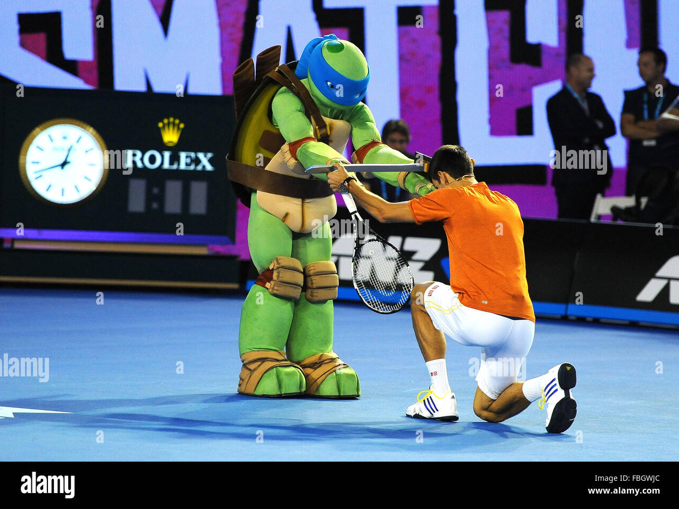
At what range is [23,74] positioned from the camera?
470 inches

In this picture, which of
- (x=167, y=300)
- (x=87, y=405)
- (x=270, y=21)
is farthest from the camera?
(x=270, y=21)

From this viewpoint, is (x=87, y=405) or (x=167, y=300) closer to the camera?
(x=87, y=405)

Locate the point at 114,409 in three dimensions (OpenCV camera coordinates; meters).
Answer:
(-1.13, 0.78, 4.90)

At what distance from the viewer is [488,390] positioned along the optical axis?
4718mm

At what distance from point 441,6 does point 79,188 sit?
4.93 meters

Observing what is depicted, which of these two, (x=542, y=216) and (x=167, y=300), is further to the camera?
(x=542, y=216)

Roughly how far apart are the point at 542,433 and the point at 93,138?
276 inches

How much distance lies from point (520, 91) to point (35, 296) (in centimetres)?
617

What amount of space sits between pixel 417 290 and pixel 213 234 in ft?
19.7

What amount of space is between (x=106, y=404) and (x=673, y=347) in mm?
4984

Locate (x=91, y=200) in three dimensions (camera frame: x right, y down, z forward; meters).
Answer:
(-2.62, -0.57, 10.33)

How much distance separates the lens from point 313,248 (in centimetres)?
562

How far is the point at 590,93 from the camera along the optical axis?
1067cm

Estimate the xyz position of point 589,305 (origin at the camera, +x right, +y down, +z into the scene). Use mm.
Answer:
(2413, 490, 9420)

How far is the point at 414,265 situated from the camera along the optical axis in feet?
33.0

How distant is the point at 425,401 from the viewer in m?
4.86

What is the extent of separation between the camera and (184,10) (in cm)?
1199

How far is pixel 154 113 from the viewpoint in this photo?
1043 cm

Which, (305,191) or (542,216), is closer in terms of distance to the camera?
(305,191)

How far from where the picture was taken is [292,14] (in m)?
12.0

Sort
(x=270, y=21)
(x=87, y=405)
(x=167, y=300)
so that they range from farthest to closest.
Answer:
(x=270, y=21)
(x=167, y=300)
(x=87, y=405)

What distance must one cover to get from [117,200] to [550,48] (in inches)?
216
